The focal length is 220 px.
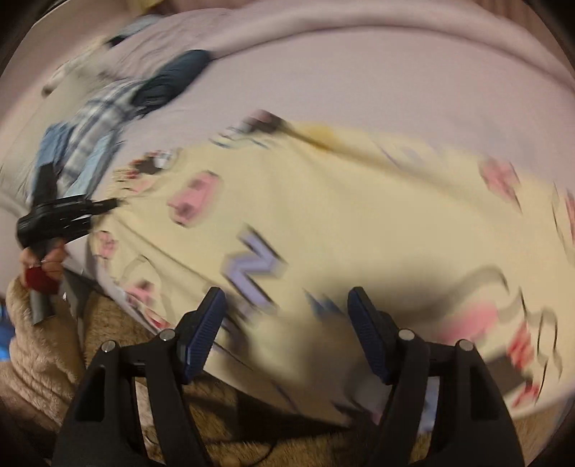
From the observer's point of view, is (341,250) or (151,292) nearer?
(341,250)

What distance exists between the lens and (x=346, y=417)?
0.100 m

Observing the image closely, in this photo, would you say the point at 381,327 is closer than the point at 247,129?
Yes

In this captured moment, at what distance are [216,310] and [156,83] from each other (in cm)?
64.2

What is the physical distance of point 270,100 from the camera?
254 mm

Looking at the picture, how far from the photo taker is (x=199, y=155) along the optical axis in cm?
23.5

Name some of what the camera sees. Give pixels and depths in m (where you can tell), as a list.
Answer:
- pants [341,215]: 0.149 m
- plaid pillow [96,107]
- tan fluffy rug [114,326]: 0.226 m

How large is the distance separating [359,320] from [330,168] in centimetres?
11.4

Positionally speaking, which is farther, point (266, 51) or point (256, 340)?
point (266, 51)

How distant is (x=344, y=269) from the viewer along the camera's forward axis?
13.4 cm

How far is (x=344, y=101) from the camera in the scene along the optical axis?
0.678 ft

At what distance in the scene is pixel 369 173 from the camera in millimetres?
150

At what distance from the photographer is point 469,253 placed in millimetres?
107

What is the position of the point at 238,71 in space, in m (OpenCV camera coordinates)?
(-0.116, -0.360, 0.378)

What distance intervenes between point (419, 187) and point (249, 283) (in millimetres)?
141

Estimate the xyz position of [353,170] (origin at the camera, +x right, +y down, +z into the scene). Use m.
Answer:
(0.047, -0.048, 0.156)

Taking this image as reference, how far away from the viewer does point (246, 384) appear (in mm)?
125

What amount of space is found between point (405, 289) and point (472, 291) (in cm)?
4.8
